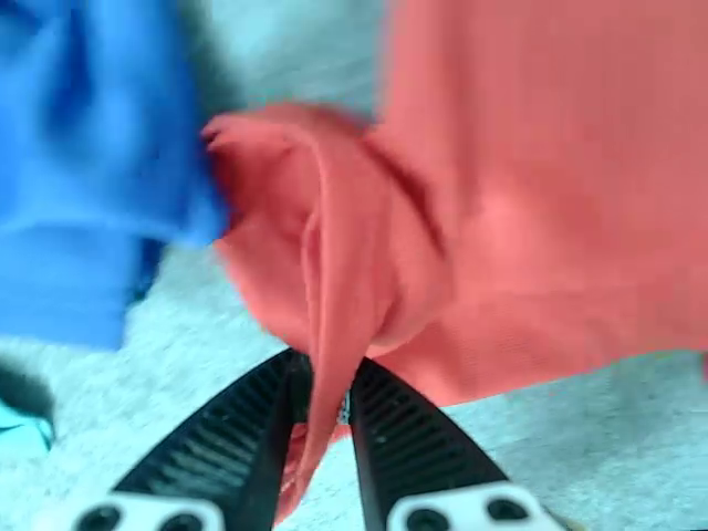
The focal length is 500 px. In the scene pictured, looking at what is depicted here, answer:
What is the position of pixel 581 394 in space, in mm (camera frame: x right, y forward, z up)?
(102, 215, -57)

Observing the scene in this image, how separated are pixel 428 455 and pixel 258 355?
0.115 meters

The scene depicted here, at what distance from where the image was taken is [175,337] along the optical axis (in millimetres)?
187

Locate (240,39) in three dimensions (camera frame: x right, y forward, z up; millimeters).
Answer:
(-26, 130, 57)

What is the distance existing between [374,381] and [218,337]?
0.294 ft

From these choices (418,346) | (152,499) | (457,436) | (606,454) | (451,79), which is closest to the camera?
(152,499)

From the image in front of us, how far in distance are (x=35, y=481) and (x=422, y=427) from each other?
21.7 cm

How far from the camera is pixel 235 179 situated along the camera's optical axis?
134 millimetres

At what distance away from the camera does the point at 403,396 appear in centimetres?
10.9

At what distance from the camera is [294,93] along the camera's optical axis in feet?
0.455

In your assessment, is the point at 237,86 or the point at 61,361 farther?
the point at 61,361

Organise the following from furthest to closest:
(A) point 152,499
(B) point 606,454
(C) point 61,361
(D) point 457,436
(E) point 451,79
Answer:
(B) point 606,454 → (C) point 61,361 → (E) point 451,79 → (D) point 457,436 → (A) point 152,499

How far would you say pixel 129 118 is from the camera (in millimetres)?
114

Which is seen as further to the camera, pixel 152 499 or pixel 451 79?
pixel 451 79

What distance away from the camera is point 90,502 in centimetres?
7.3

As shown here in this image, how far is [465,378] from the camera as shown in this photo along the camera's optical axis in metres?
0.168

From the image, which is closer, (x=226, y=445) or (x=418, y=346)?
(x=226, y=445)

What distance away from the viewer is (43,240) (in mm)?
125

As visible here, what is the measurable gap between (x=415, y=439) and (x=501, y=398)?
129 mm

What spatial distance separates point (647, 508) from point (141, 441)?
25.4 centimetres

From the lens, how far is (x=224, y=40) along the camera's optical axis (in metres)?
0.130

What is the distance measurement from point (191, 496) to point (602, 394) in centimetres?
19.4

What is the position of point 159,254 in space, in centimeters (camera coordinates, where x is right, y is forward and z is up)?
(-5.7, 15.7, 0.2)
